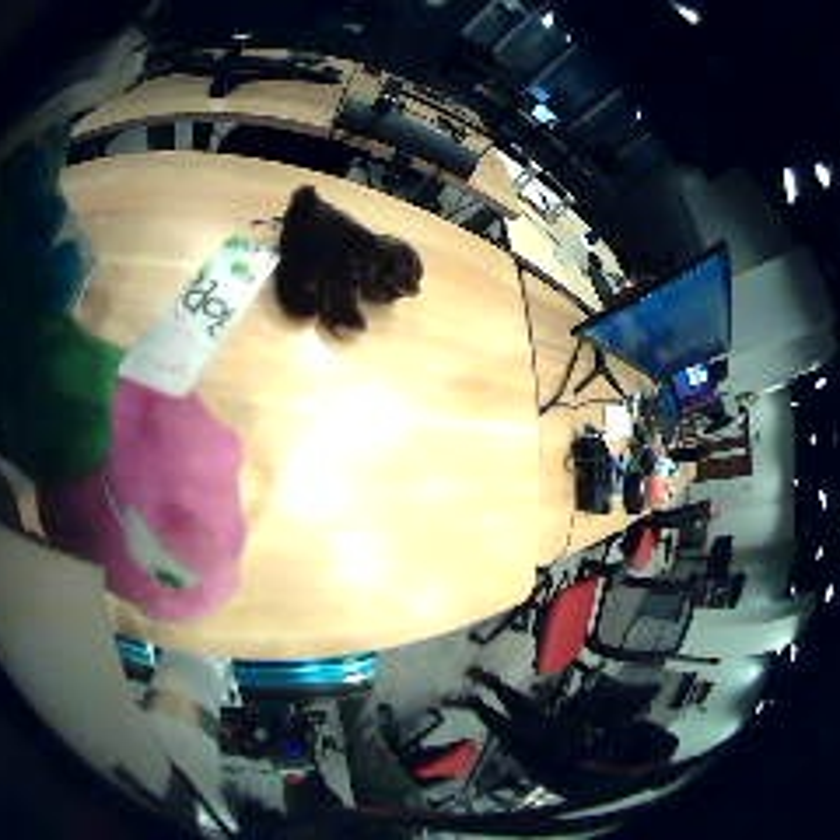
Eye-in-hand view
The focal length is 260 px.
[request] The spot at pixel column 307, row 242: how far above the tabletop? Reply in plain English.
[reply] Its height is 0.085 m.
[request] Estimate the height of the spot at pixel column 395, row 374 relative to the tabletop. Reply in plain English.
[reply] Its height is 0.000 m.
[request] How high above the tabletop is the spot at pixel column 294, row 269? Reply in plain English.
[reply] Its height is 0.065 m.
